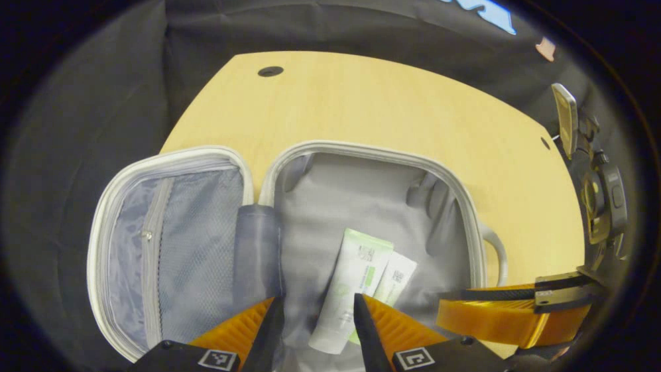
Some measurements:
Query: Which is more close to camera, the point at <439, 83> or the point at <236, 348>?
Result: point at <236, 348>
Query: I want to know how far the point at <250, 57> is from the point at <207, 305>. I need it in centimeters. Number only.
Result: 71.9
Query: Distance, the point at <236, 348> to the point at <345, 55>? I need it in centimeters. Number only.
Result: 73.8
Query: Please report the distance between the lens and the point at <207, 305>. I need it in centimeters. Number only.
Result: 15.4
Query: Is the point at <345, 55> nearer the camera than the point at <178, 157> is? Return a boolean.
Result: false
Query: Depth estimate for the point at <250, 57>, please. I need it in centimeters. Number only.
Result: 52.1
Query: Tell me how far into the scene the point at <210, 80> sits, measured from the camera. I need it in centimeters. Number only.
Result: 44.7
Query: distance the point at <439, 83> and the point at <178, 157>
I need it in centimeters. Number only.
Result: 68.3
